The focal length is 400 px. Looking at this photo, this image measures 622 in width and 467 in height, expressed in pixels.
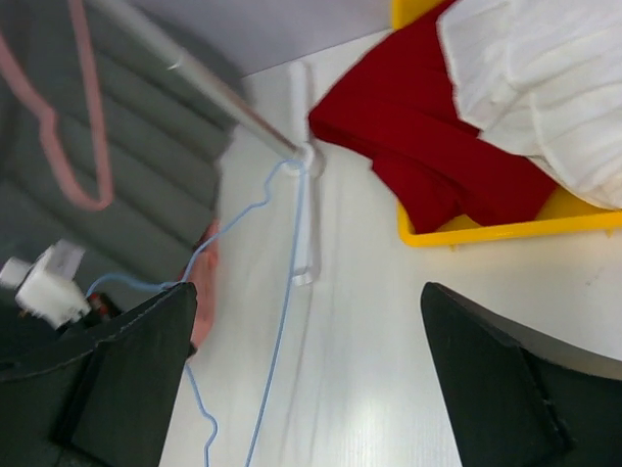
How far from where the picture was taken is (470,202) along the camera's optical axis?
42.2 cm

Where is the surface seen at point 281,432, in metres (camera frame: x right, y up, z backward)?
(-0.037, -0.248, -0.494)

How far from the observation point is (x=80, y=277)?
456 millimetres

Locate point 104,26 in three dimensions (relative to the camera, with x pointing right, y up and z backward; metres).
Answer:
(-0.274, 0.275, -0.528)

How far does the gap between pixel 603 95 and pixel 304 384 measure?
42.9cm

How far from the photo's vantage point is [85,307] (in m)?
0.344

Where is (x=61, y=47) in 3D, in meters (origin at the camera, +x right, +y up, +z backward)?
(-0.301, 0.224, -0.480)

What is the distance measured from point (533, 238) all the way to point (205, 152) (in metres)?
0.514

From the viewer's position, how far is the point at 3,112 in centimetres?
41.2

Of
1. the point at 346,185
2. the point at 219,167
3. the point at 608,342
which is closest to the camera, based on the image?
the point at 608,342

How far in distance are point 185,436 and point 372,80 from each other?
21.40 inches

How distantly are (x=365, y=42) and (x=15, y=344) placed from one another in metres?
0.601

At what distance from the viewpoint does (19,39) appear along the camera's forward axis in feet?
1.442

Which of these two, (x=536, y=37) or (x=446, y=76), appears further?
(x=446, y=76)

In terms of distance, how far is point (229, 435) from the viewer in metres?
0.526

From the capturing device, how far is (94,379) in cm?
8.0

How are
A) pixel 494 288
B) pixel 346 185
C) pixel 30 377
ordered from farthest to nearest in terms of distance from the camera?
pixel 346 185, pixel 494 288, pixel 30 377

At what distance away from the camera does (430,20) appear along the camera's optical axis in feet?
1.567

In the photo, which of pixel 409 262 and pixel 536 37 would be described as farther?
pixel 409 262

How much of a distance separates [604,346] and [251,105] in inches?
24.06

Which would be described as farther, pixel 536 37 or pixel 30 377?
pixel 536 37

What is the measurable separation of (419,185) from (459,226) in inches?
2.97

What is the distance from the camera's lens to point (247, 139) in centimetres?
68.8
